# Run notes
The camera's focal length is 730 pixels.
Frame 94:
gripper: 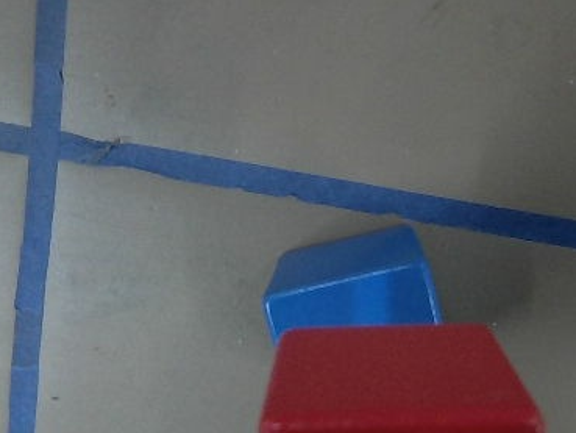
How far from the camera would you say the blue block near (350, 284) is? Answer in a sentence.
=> It's roughly 8.1 inches from the lens.
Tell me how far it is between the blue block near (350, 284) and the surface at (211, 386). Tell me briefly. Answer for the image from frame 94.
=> approx 3.5 inches
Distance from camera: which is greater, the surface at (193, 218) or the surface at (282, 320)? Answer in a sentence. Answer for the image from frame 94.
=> The farther one is the surface at (193, 218).
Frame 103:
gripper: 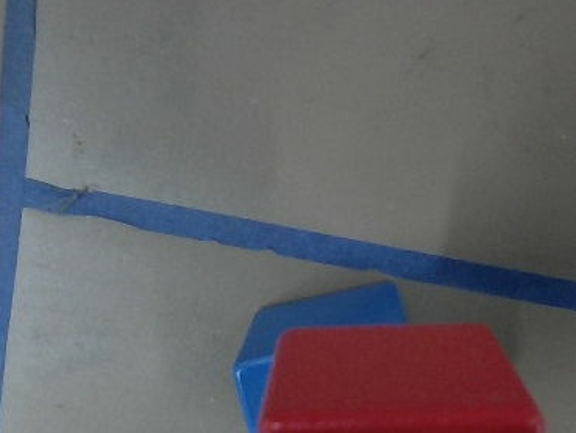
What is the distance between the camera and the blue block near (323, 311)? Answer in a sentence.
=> I'd say 8.9 inches.
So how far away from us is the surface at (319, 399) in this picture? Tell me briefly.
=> About 5.2 inches.
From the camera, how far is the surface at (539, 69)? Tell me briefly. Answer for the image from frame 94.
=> 9.3 inches, roughly.
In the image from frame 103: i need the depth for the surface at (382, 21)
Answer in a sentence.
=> I'd estimate 8.8 inches.
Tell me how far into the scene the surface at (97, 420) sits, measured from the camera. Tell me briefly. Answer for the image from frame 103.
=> About 10.1 inches.
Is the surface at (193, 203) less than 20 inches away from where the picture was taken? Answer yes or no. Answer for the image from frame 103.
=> yes
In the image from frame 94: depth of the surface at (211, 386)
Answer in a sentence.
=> The camera is 10.6 inches from the surface at (211, 386).
